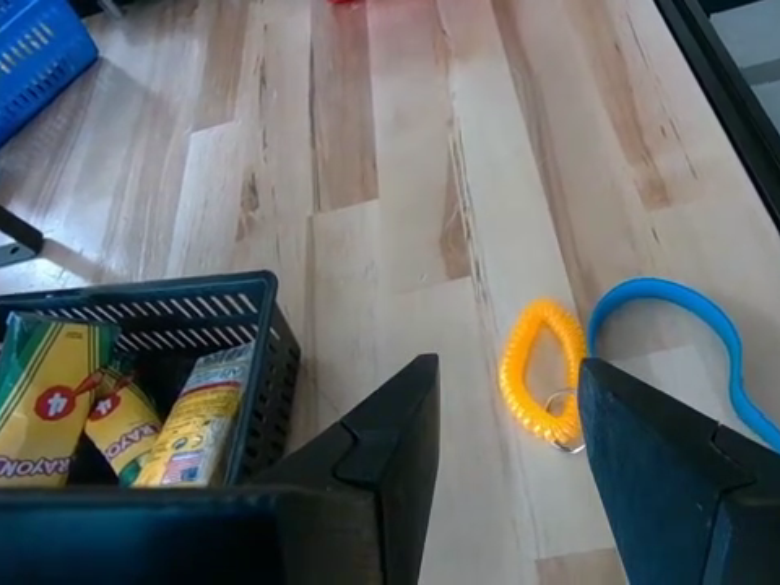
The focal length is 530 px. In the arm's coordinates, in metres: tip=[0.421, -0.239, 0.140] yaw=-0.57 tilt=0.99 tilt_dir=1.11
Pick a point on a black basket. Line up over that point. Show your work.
Black basket: at (187, 317)
Where the gripper would land: (534, 519)
Error right in the image: about -0.148 m
Error up in the image: about 0.083 m
Image right, in the arm's axes = (cos(yaw), sin(yaw)) = (cos(-0.57), sin(-0.57)) = (0.842, -0.540)
Image up, in the arm's axes = (-sin(yaw), cos(yaw)) = (0.540, 0.842)
Move = error right * image right + error up * image up = -0.148 * (0.842, -0.540) + 0.083 * (0.540, 0.842) = (-0.080, 0.150) m
Goal = tip + move = (0.421, -0.239) + (-0.080, 0.150) = (0.341, -0.089) m
Length of the move = sqrt((-0.080)^2 + 0.150^2) = 0.170 m
Already lined up (within 0.02 m)? 0.170 >= 0.02, so no
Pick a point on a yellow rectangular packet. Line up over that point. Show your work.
Yellow rectangular packet: at (54, 350)
Where the gripper would land: (534, 519)
Error right in the image: about -0.192 m
Error up in the image: about 0.060 m
Image right, in the arm's axes = (cos(yaw), sin(yaw)) = (cos(-0.57), sin(-0.57)) = (0.842, -0.540)
Image up, in the arm's axes = (-sin(yaw), cos(yaw)) = (0.540, 0.842)
Move = error right * image right + error up * image up = -0.192 * (0.842, -0.540) + 0.060 * (0.540, 0.842) = (-0.129, 0.154) m
Goal = tip + move = (0.421, -0.239) + (-0.129, 0.154) = (0.292, -0.085) m
Length of the move = sqrt((-0.129)^2 + 0.154^2) = 0.201 m
Already lined up (within 0.02 m)? 0.201 >= 0.02, so no
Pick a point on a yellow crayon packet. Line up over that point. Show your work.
Yellow crayon packet: at (122, 428)
Where the gripper would land: (534, 519)
Error right in the image: about -0.172 m
Error up in the image: about 0.037 m
Image right, in the arm's axes = (cos(yaw), sin(yaw)) = (cos(-0.57), sin(-0.57)) = (0.842, -0.540)
Image up, in the arm's axes = (-sin(yaw), cos(yaw)) = (0.540, 0.842)
Move = error right * image right + error up * image up = -0.172 * (0.842, -0.540) + 0.037 * (0.540, 0.842) = (-0.125, 0.124) m
Goal = tip + move = (0.421, -0.239) + (-0.125, 0.124) = (0.296, -0.115) m
Length of the move = sqrt((-0.125)^2 + 0.124^2) = 0.176 m
Already lined up (within 0.02 m)? 0.176 >= 0.02, so no
